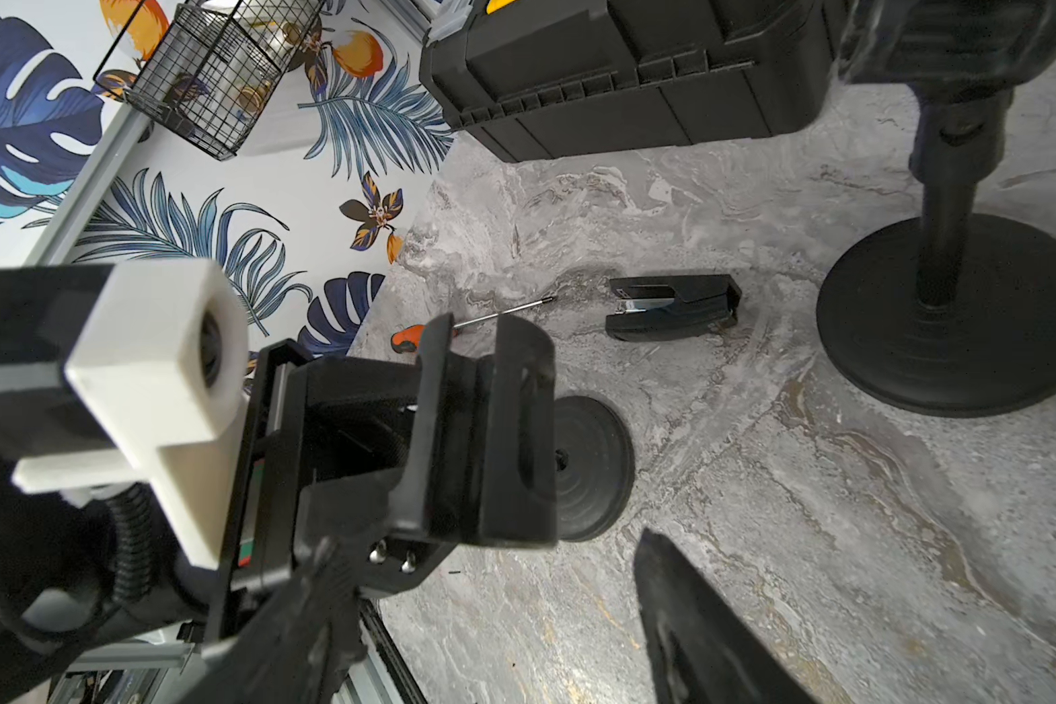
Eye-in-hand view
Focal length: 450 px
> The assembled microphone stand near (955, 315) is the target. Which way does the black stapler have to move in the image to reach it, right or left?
Right
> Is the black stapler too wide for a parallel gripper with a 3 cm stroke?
Yep
